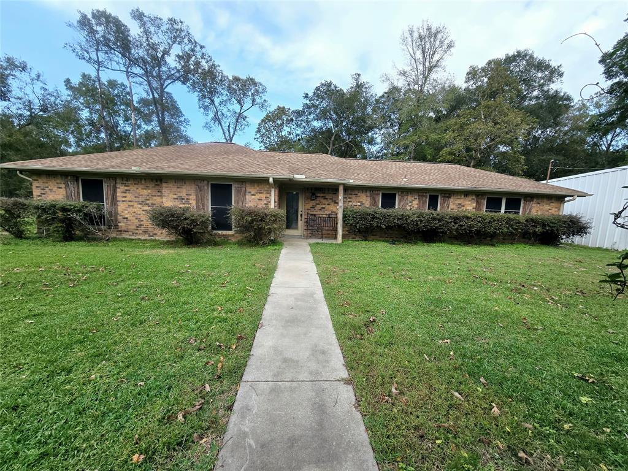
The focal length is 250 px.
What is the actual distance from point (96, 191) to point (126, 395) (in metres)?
10.6

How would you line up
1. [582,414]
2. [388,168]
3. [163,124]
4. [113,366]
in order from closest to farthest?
[582,414] < [113,366] < [388,168] < [163,124]

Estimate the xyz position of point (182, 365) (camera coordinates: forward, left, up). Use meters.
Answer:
(2.39, 1.27, -1.26)

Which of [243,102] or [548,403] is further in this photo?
[243,102]

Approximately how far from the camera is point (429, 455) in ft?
5.26

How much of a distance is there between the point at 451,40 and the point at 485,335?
88.7ft

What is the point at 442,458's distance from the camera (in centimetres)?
159

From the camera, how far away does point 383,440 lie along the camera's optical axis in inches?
66.5

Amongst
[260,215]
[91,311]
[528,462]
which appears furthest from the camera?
[260,215]

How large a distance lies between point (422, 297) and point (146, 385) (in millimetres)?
3985

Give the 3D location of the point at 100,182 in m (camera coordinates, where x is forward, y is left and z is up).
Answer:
(9.48, 8.17, 2.03)

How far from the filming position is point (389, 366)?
246 centimetres

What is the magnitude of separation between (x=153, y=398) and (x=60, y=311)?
256cm

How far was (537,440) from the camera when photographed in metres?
1.73

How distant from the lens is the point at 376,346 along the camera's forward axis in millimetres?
2812

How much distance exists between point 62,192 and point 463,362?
1324 centimetres

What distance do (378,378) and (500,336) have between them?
6.41 feet

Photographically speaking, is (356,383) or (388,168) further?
(388,168)

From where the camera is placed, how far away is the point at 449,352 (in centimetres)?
275

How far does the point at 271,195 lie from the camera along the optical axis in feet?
30.3

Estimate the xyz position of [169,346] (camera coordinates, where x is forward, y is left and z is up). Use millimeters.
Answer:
(2689, 1569, -1203)

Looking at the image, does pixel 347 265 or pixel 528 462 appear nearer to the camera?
pixel 528 462

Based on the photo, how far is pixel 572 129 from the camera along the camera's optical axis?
2314 cm
